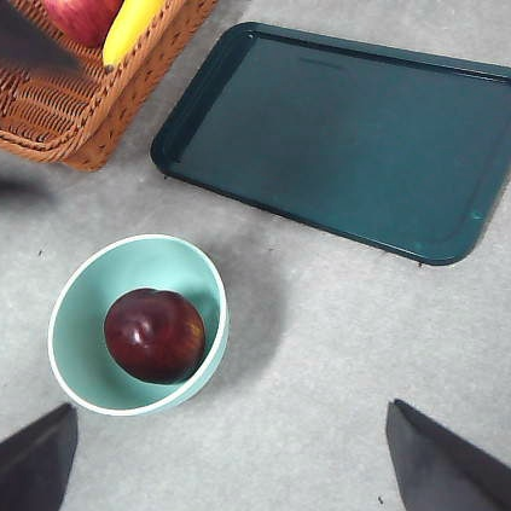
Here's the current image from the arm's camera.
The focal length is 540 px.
What's the distance between the gripper's fingertips and the plum?
=> 20.8 cm
Compared with the jaws, is the dark green tray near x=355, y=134 on the left or the right?
=> right
How much do I need to move up or down, in my own frame, to center the gripper on the dark green tray?
=> 3.1 cm up
